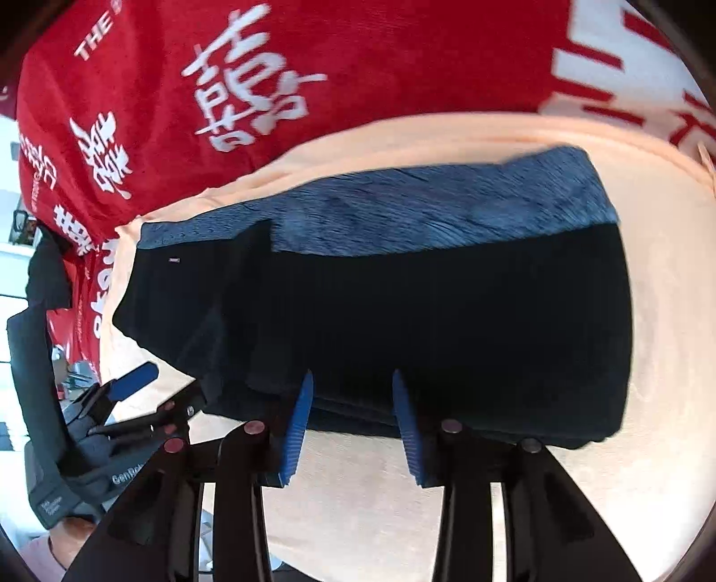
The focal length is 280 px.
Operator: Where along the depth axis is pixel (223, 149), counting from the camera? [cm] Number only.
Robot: 25.3
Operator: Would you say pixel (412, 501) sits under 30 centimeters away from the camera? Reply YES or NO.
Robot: YES
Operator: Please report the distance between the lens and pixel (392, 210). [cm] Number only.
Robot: 15.7
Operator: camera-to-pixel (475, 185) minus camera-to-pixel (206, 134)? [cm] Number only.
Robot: -9.4
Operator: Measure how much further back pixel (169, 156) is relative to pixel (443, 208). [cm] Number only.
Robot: 12.6
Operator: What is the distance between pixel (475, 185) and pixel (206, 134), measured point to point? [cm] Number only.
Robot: 28.0
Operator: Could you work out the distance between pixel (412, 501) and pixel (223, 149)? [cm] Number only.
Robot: 37.4
